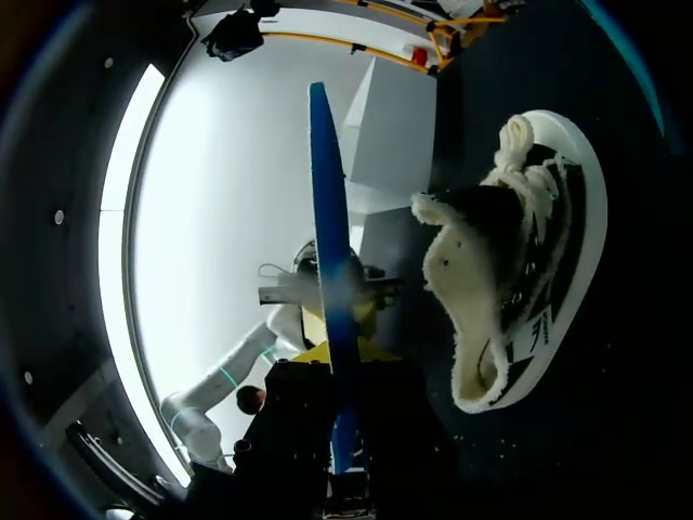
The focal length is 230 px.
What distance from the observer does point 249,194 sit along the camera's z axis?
1.48 metres

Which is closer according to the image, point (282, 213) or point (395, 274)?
point (395, 274)

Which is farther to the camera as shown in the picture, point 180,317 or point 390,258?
point 180,317

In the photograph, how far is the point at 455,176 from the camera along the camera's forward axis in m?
0.30

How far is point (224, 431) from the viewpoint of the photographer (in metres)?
1.43

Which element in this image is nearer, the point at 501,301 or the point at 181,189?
the point at 501,301

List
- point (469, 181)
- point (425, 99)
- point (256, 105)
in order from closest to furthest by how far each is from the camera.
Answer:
point (469, 181) → point (425, 99) → point (256, 105)

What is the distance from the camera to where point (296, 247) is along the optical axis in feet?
5.22

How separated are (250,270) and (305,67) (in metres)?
1.69

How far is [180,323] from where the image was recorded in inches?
57.37

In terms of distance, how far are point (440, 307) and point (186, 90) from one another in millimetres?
2350

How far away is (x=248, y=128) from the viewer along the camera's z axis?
1.40m

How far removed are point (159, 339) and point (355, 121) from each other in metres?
2.17

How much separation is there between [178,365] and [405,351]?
2080 mm

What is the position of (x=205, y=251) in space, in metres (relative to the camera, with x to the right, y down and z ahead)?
(-1.055, -0.035, 1.473)

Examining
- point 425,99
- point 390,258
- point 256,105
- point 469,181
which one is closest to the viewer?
point 469,181

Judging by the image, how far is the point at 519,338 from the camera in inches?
4.01

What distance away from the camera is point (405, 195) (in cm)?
36.9

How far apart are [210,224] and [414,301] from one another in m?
1.59

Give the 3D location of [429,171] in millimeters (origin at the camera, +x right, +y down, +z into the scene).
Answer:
(148, -152, 371)

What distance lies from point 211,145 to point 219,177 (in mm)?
278

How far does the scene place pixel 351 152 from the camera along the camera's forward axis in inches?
27.53

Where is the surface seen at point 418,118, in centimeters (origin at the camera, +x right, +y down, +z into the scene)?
(13.3, -25.6, 35.4)
